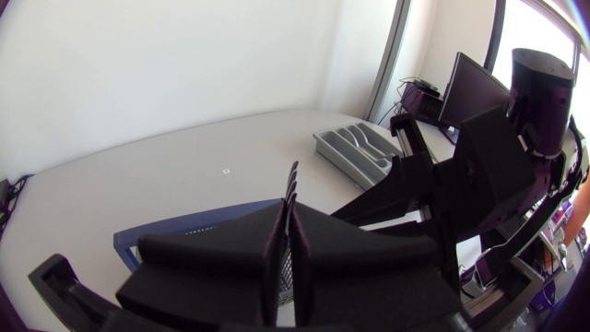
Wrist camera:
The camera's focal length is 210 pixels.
The camera's distance to pixel x=154, y=62 comes out to fifty centimetres.
From the viewpoint of this photo, pixel x=336, y=202 is fifty-two centimetres away.
The estimated depth of pixel x=224, y=17 from the camera is fifty-six centimetres.
Between pixel x=226, y=83 and pixel x=284, y=110, the more distant from the lens is pixel x=284, y=110.
